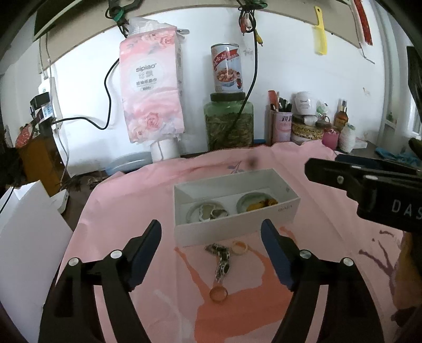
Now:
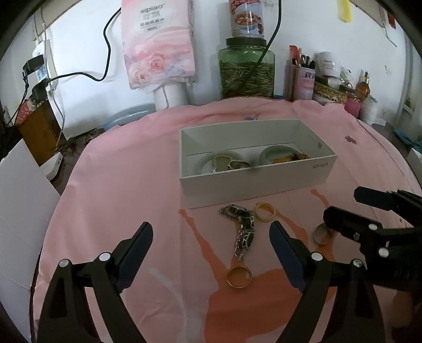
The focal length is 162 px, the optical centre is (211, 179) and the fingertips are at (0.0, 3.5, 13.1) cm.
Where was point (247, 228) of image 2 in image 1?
[224, 260]
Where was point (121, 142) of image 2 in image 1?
[124, 188]
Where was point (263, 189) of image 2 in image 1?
[237, 231]
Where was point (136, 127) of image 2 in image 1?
[137, 177]
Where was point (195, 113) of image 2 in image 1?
[185, 166]
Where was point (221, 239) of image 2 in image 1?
[205, 268]
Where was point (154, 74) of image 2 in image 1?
[150, 132]
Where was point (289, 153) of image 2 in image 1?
[262, 198]
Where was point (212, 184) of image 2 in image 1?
[199, 229]
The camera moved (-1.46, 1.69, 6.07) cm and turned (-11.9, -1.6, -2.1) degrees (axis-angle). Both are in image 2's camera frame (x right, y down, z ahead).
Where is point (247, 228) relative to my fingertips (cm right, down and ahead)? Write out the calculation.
Match in image 1: (224, 260)
Lens distortion: small
With the camera's turn undone = (224, 260) rotated by (11.9, 1.6, 2.1) degrees = (225, 222)
Disparity in x = 225 - 247 = -22 px
Pixels from centre = 225 - 211 = 14 px
Depth = (focal length · move right - pixels from centre · move ahead) / disparity = (162 · (-1.46) - 14 · 6.07) / (-22) = (-236.52 - 84.98) / (-22) = -321.5 / (-22) = 14.6 cm
Right of the camera ≈ 3.4 cm
Down from the camera ≈ 4.7 cm
Offset = (right, down, depth) - fingertips = (3.4, 4.7, 14.6) - (0.0, 3.5, 13.1) = (3.4, 1.2, 1.5) cm
If I closed now, would that point be between the fingertips? maybe
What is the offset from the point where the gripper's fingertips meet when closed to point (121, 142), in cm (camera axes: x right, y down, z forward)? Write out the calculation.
Match in image 1: (124, 188)
Lens distortion: too large to triangulate
Estimated depth ≈ 26.7 cm
Right of the camera ≈ -17.1 cm
Down from the camera ≈ -7.0 cm
Offset = (right, down, depth) - fingertips = (-17.1, -7.0, 26.7) - (0.0, 3.5, 13.1) = (-17.1, -10.5, 13.6) cm
If I closed now, would that point be between the fingertips? no
